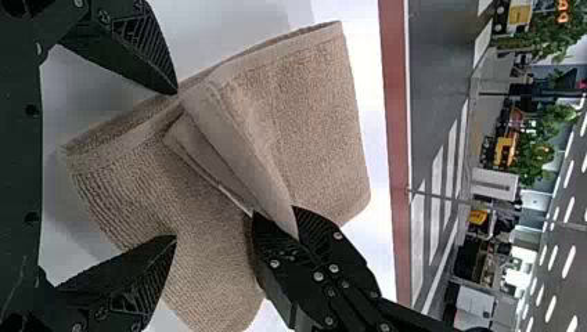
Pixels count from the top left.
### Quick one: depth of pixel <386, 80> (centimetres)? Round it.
It's about 252 cm away.

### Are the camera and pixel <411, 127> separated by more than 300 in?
no

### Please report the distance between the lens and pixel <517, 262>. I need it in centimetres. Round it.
The depth is 733 cm.

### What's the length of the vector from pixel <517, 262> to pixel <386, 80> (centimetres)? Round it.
I'd say 744 cm.

